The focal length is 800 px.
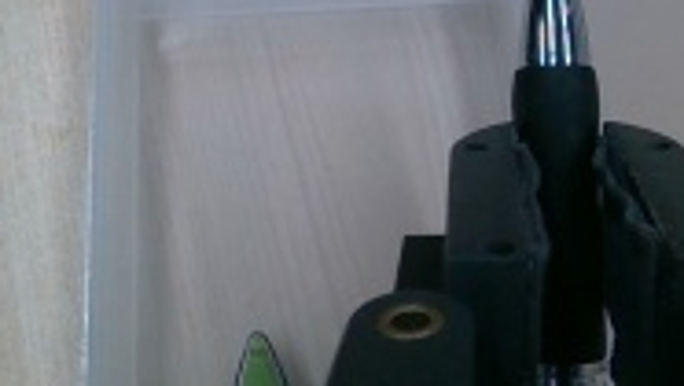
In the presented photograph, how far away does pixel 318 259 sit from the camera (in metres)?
0.141

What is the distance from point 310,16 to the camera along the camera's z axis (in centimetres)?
15.5

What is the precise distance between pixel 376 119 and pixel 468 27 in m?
0.026

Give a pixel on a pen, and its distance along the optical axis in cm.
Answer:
[560,86], 8.9 cm

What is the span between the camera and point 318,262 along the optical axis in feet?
0.464

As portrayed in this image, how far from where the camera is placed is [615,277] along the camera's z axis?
3.25 inches

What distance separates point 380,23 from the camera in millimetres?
154

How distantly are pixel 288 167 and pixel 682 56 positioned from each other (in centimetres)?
8.0

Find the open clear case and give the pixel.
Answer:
(321, 170)

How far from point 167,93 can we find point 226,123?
12 mm

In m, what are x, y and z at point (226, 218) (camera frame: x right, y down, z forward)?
(-0.019, 0.004, 0.144)

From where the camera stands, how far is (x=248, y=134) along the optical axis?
0.148 m

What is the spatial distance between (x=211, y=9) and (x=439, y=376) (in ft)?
0.360

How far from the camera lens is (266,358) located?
0.446ft

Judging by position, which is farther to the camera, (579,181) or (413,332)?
(579,181)

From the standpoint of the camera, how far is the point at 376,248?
0.142 metres

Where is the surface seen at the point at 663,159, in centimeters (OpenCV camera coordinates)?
(3.6, -0.4, 8.4)

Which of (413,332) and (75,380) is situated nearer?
(413,332)

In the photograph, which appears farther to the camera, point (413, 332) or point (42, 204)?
point (42, 204)
